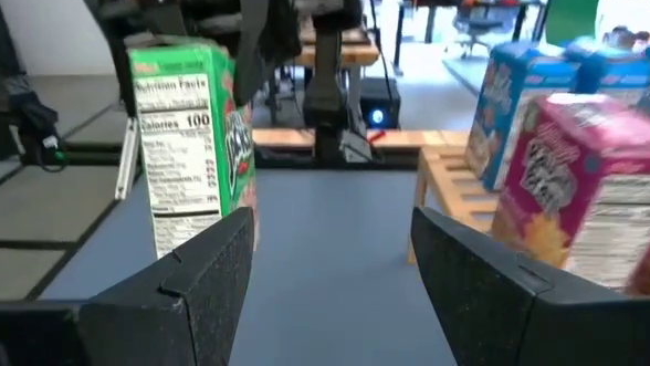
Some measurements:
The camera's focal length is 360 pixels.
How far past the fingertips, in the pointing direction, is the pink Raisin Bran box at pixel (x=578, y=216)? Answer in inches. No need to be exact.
around 2 in
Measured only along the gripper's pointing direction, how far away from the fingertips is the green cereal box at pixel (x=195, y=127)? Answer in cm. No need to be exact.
around 7 cm
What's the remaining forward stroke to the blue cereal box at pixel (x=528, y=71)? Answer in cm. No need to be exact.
around 19 cm
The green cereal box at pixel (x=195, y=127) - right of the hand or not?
no
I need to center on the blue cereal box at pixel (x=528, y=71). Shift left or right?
right
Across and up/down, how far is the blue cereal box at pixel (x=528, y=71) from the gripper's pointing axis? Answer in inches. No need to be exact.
6 in to the right, then 1 in up
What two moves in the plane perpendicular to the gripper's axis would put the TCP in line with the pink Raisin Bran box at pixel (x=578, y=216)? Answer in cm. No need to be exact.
12 cm to the right, then 3 cm down
